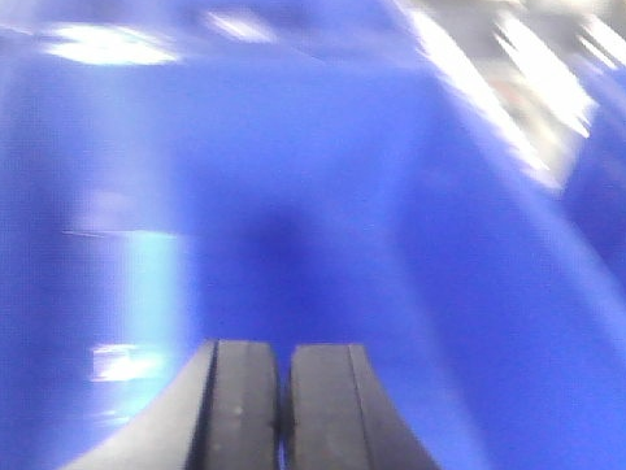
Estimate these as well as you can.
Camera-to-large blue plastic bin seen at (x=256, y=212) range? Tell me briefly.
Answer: Somewhere near 58.5 centimeters.
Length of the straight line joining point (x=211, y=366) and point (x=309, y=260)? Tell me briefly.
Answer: Roughly 46.6 centimeters.
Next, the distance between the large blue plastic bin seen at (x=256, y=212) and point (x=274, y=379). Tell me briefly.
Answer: Just about 47.8 centimeters.
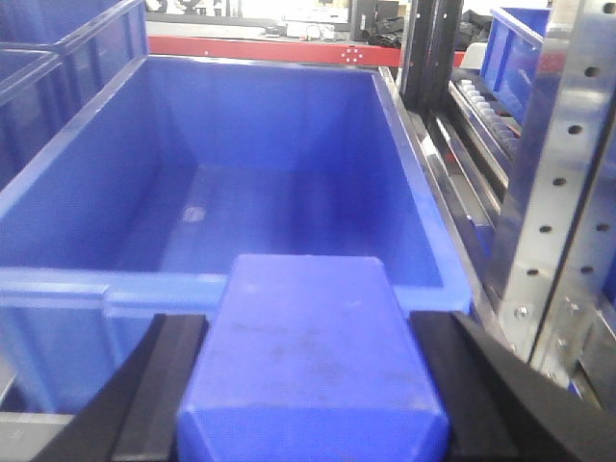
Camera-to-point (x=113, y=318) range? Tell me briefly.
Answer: Somewhere near 30.3 centimeters.
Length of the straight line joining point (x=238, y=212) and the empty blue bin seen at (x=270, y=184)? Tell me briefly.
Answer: Roughly 8.4 centimeters.
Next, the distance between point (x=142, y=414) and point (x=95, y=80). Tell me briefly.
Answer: Just about 94.0 centimeters.
